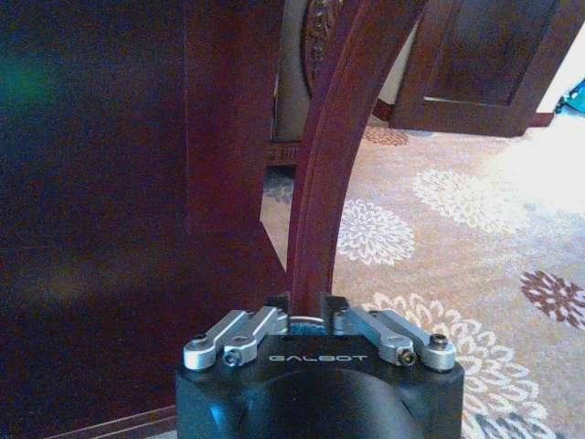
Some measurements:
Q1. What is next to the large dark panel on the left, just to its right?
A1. A curved, dark reddish wooden piece is next to the dark panel.

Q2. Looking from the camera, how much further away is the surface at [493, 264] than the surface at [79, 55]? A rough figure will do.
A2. 0.47 meters.

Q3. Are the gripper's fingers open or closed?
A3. Partly open

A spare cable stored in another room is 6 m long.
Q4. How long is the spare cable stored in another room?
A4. The spare cable is 6 m long.

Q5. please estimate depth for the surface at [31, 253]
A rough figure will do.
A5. 0.72 meters.

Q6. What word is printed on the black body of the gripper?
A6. The word GALBOT is printed on the gripper.

